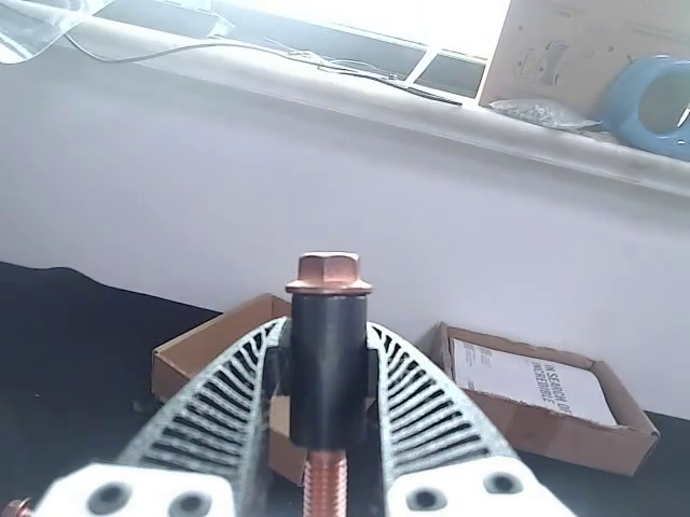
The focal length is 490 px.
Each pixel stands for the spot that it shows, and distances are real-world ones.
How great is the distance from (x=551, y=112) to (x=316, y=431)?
391 mm

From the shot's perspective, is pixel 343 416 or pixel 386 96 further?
pixel 386 96

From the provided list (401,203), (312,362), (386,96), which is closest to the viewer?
(312,362)

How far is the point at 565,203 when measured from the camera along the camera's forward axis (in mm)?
475

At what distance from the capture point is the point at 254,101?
1.514 ft

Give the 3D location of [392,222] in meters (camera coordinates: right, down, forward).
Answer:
(0.054, -0.029, 0.493)

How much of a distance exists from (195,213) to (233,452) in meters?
0.446

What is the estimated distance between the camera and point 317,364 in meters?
0.118

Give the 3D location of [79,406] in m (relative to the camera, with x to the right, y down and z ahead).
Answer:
(-0.211, 0.126, 0.399)

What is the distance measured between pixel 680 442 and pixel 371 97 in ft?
1.537

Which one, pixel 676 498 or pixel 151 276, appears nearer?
pixel 676 498

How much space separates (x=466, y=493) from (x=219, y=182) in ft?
1.486

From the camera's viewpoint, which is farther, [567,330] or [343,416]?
[567,330]

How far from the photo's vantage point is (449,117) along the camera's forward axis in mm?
408

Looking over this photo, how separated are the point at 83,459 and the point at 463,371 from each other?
1.102ft

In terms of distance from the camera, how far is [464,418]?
0.307ft

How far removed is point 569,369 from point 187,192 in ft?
1.453

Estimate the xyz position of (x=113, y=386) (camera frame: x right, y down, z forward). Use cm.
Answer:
(-19.7, 11.8, 43.0)

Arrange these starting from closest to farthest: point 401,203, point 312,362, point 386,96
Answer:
point 312,362 → point 386,96 → point 401,203

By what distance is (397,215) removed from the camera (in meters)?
0.490

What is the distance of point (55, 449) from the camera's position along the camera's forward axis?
35.6 cm

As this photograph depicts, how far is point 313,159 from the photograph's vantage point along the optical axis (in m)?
0.478

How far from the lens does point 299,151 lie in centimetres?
47.6
